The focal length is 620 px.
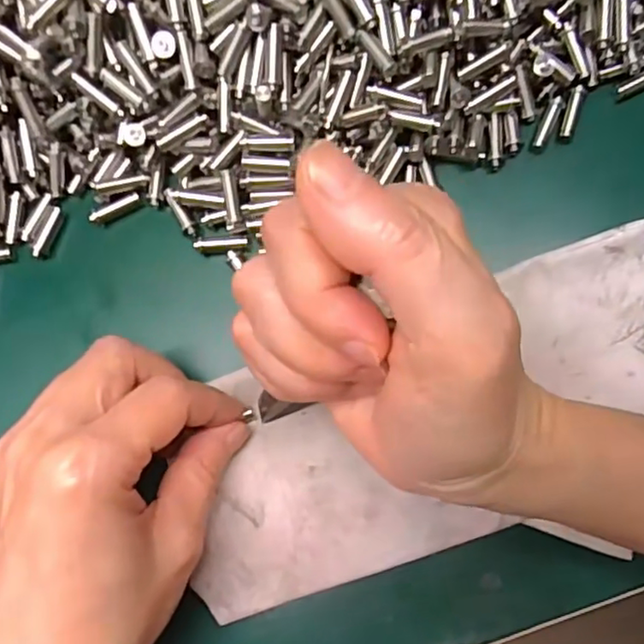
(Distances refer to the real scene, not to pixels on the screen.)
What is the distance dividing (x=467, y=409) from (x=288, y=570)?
0.402ft

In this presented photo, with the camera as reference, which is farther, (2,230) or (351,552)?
(2,230)

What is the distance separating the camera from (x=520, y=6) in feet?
0.743

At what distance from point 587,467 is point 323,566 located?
4.22 inches

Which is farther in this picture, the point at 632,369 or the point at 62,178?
the point at 62,178

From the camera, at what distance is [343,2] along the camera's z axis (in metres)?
0.222

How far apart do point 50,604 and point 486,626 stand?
0.145 metres

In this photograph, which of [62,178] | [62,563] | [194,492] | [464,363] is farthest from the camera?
[62,178]

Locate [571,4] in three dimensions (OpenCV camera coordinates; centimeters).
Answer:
(9.2, -11.5, 23.4)

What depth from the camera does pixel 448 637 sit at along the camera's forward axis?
8.40 inches

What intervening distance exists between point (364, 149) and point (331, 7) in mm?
48

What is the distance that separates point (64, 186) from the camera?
255 millimetres

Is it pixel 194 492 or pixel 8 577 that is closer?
pixel 8 577

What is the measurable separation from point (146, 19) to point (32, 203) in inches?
3.34

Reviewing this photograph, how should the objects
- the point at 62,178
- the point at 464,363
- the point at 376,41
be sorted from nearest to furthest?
the point at 464,363
the point at 376,41
the point at 62,178

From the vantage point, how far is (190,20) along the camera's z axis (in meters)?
0.227

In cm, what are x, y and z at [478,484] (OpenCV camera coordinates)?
(4.0, 4.2, 15.4)

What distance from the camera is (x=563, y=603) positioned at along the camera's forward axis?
0.208 m

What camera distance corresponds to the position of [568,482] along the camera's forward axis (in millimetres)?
157

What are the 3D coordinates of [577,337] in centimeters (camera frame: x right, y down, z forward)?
(9.5, 0.6, 22.6)

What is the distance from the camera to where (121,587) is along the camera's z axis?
0.561ft

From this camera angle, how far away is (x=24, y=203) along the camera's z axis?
0.844 feet

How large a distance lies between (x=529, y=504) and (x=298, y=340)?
0.076 metres
